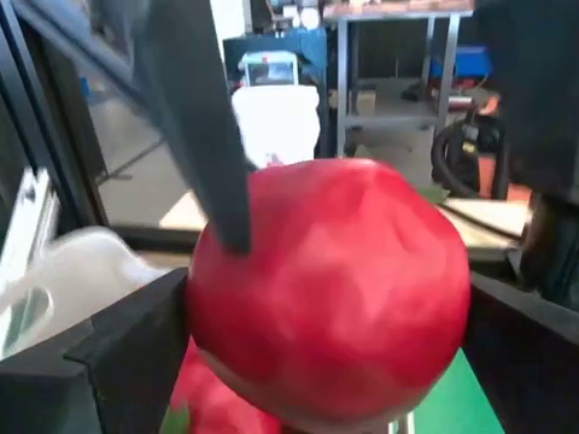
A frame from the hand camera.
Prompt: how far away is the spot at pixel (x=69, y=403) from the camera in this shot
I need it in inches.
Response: 2.1 inches

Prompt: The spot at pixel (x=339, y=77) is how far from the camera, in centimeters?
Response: 223.9 centimeters

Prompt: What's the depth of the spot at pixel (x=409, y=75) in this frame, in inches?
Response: 122.6 inches

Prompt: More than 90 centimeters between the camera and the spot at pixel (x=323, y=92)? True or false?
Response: true

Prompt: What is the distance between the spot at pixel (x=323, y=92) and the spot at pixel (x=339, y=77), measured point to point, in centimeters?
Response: 12.9 centimeters

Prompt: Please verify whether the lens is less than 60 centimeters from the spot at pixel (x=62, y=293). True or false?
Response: true

